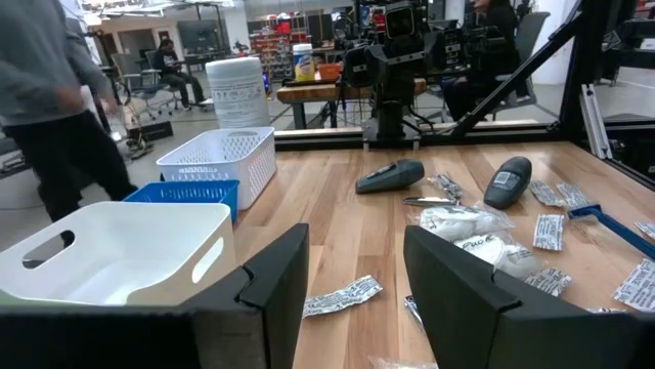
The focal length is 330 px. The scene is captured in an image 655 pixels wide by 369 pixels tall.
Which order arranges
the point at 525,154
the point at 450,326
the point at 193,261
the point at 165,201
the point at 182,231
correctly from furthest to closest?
the point at 525,154 > the point at 165,201 > the point at 182,231 > the point at 193,261 > the point at 450,326

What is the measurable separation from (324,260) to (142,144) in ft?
11.305

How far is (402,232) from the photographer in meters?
0.403

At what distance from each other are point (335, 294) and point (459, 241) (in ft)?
0.467

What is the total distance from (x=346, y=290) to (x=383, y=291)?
0.036m

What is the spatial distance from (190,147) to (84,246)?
263 millimetres

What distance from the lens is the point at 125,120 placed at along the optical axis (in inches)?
125.54

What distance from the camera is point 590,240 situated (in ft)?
1.136

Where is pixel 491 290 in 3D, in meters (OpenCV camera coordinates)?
(0.032, 0.020, 0.064)

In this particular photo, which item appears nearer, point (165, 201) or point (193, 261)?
point (193, 261)

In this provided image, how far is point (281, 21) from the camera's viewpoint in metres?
3.074

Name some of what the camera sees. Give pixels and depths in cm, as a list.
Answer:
- white bin (113, 251): 41.3 cm

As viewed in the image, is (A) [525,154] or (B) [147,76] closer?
(A) [525,154]

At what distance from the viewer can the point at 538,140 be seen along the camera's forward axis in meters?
0.666

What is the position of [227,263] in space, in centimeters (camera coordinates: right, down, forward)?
(-11.1, 8.3, 36.0)

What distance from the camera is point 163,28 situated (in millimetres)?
3466

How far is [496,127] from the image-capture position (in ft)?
2.367

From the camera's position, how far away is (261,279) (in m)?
0.069
